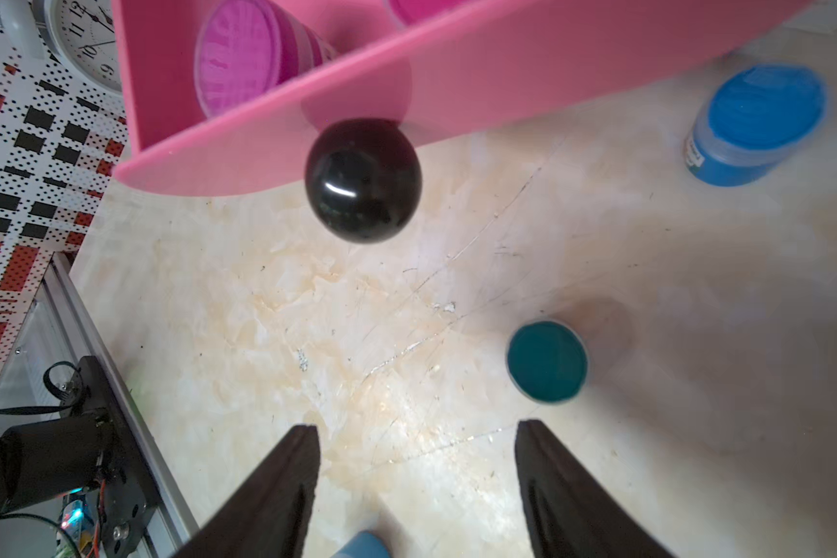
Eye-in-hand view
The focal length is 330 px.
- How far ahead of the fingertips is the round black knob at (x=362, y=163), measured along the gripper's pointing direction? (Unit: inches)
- 0.6 in
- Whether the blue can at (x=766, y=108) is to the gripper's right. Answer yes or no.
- Yes
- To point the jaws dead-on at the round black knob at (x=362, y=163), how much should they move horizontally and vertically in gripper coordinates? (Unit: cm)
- 1.2 cm left, 7.3 cm up
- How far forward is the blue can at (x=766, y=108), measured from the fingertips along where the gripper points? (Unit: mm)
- 66 mm
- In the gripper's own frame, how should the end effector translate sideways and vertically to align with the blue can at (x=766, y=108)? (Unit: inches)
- 5.0 in right, 3.2 in up
